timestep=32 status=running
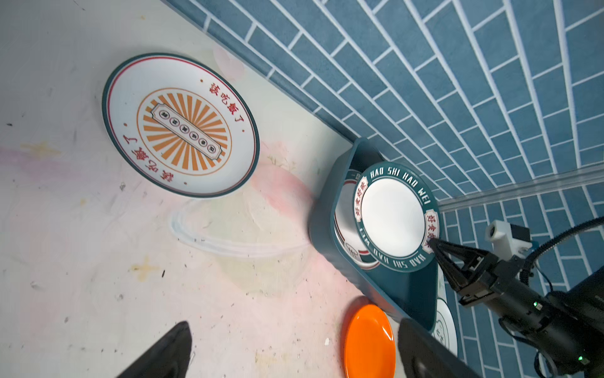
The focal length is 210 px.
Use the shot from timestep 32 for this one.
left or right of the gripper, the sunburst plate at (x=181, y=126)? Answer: Left.
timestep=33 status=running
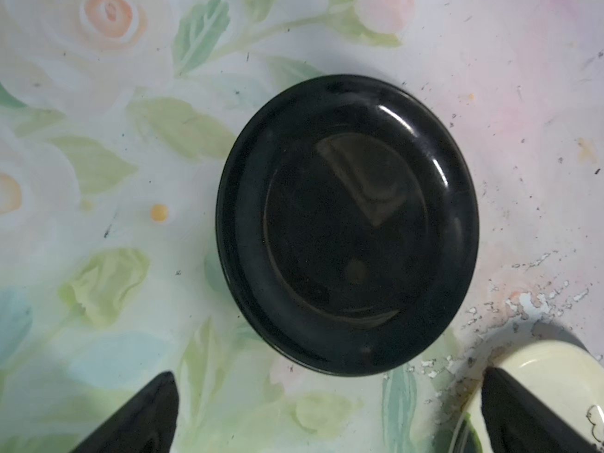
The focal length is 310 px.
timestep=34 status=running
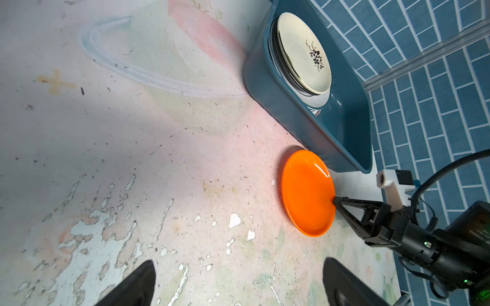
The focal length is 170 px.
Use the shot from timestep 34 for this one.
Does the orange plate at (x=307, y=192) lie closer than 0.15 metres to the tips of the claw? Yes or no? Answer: No.
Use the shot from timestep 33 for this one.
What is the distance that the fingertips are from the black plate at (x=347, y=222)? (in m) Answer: 0.096 metres.
